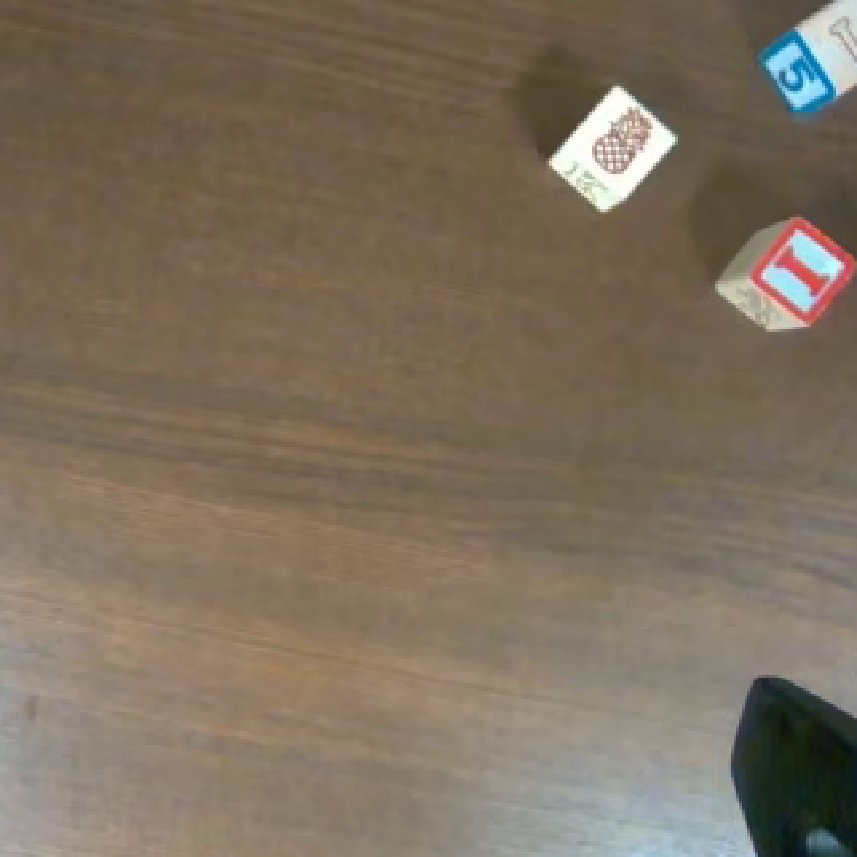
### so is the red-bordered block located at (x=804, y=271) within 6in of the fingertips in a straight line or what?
no

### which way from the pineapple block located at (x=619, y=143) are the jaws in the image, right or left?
left

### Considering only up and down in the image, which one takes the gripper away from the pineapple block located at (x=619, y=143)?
down

